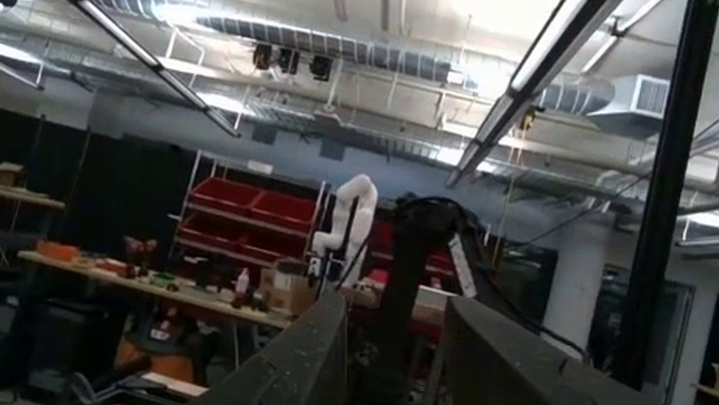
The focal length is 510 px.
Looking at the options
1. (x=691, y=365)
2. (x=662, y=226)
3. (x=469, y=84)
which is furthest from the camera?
(x=691, y=365)

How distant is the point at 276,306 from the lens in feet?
10.012

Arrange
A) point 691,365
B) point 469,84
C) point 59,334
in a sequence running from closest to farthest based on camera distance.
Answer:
point 59,334
point 469,84
point 691,365

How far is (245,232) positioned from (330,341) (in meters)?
4.060

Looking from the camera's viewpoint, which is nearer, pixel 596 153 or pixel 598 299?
pixel 596 153

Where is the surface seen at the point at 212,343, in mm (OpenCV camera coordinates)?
(-899, 860, 3017)

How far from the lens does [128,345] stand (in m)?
2.754

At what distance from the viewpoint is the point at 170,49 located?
173.62 inches

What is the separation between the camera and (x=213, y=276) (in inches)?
131.00

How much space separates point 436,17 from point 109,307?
272.7 cm

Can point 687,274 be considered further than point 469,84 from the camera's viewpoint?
Yes

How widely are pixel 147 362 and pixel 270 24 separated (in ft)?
7.740

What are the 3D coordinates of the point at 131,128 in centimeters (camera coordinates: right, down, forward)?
(-220.1, -70.8, 486.9)

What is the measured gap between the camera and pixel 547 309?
15.220 ft

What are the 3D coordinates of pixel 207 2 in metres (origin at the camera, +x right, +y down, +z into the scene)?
(-1.066, -1.397, 3.591)

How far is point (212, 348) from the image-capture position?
302.0cm

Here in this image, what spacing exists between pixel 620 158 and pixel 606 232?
1.082 m

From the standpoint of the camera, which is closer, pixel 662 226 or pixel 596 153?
pixel 662 226

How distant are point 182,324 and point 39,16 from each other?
10.600 ft

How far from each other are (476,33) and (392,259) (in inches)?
118.79

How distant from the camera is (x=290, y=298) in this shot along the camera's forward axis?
3005 millimetres

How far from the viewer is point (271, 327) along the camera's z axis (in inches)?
111.84

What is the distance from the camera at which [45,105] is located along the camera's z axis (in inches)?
184.92
